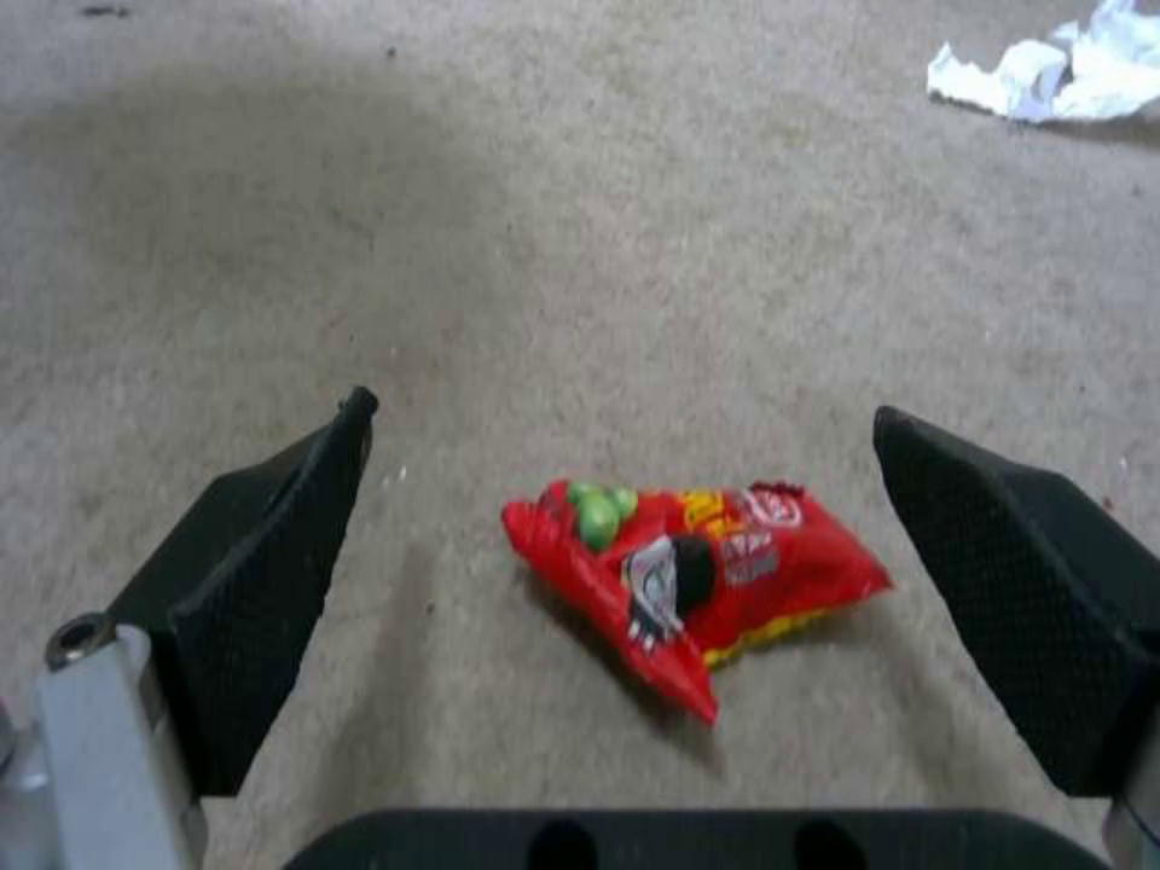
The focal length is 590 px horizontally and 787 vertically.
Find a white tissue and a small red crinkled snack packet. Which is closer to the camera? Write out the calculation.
White tissue: at (1113, 56), depth ≈ 32.5 cm
Small red crinkled snack packet: at (695, 575), depth ≈ 11.8 cm
Depths: 11.8 < 32.5
Closer to the camera: small red crinkled snack packet
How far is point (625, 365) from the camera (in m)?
0.178
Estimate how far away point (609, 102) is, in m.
0.285
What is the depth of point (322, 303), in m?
0.183
